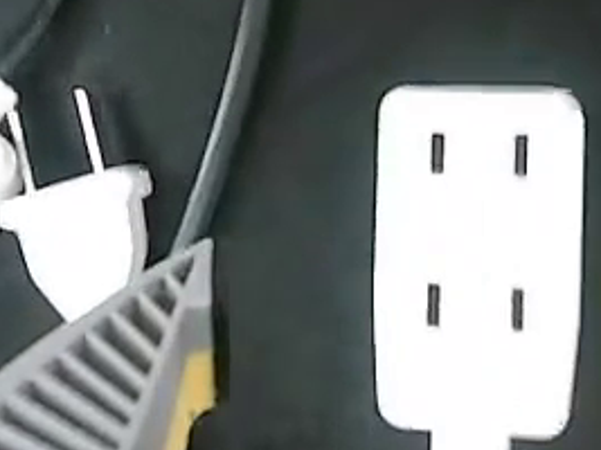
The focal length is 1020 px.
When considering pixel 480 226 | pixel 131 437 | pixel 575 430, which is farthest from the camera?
pixel 575 430

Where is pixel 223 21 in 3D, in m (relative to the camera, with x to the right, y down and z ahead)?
(-0.013, -0.035, 0.173)

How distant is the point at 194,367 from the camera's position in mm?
118

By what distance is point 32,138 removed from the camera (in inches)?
7.05

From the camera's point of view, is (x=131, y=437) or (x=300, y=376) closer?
(x=131, y=437)

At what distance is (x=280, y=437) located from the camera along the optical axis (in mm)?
175

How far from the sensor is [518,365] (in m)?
0.140

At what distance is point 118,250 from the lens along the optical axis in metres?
0.165

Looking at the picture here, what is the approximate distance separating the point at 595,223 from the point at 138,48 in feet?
0.268

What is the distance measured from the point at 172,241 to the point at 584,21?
0.078 m

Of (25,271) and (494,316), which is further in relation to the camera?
(25,271)

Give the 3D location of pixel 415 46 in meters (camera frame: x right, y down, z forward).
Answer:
(0.019, -0.030, 0.168)

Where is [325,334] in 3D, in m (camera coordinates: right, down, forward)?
(0.004, 0.018, 0.173)

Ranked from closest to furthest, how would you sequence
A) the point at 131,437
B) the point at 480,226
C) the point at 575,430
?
1. the point at 131,437
2. the point at 480,226
3. the point at 575,430

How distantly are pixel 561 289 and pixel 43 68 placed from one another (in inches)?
3.79

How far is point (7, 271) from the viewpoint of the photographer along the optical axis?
0.181 metres

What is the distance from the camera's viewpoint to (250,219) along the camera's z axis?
0.174 meters

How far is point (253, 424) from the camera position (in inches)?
6.90

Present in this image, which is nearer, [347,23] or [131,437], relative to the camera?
[131,437]

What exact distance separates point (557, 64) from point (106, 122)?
0.252ft

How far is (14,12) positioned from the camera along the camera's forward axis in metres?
0.179

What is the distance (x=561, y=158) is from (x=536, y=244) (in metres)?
0.012

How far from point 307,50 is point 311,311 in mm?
44
